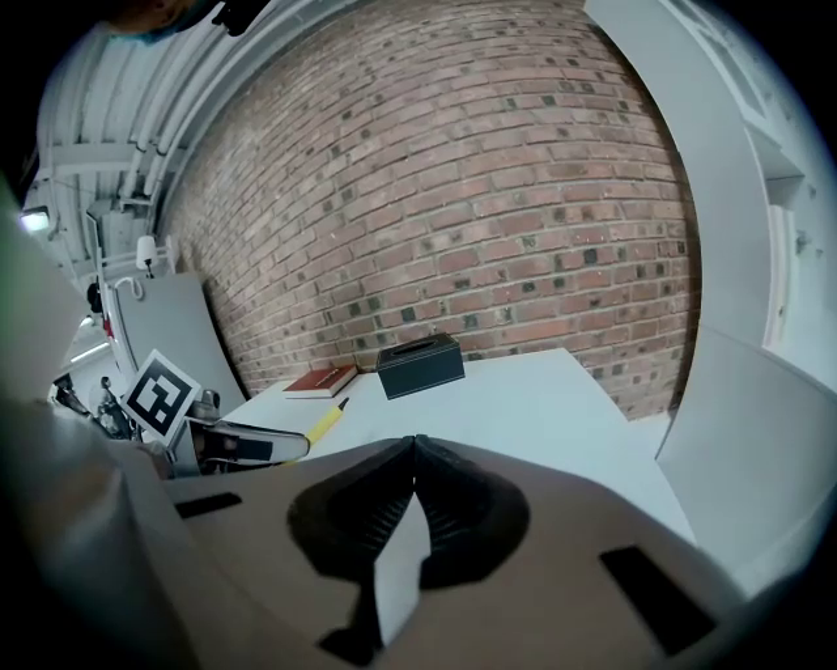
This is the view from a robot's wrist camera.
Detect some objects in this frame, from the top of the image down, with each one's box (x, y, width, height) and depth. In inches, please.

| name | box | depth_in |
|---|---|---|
| black tissue box | [377, 334, 87, 65] | 17.7 |
| red book | [282, 365, 75, 33] | 23.4 |

